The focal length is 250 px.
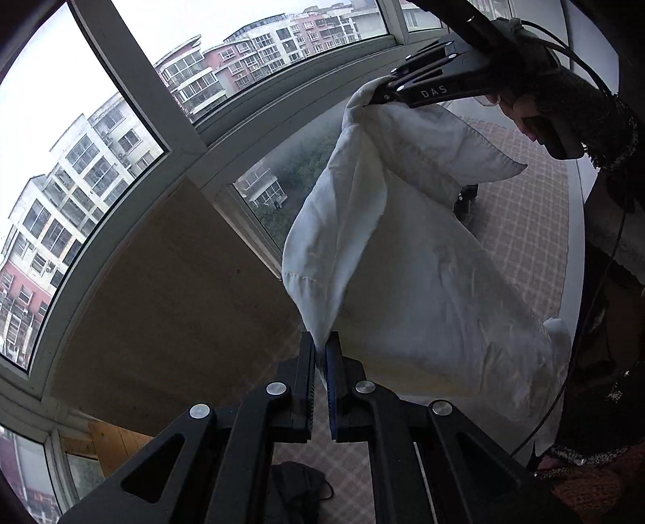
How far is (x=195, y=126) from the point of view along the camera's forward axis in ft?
1.227

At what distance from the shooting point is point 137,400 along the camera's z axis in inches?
15.99

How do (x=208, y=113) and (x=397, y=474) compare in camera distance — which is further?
(x=208, y=113)

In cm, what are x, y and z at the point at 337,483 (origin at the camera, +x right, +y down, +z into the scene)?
(3.5, 41.6, 35.9)

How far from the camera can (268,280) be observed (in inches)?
22.28

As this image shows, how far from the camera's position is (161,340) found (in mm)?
424

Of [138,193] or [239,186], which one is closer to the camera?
[138,193]

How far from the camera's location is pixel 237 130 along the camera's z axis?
411mm

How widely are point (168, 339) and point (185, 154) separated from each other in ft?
1.207

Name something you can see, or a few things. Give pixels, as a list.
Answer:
- white garment (403,258)
- dark garment (298,488)

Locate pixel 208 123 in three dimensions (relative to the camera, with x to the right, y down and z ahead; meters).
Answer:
(-0.218, -0.294, 0.387)

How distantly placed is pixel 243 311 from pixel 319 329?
472mm

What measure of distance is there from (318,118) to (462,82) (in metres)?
0.555

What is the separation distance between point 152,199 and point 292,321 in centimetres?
42.4

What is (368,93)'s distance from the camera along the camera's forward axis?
0.181 m

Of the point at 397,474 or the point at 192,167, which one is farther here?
the point at 192,167

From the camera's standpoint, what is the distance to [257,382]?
546mm

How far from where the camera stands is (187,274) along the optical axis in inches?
16.86
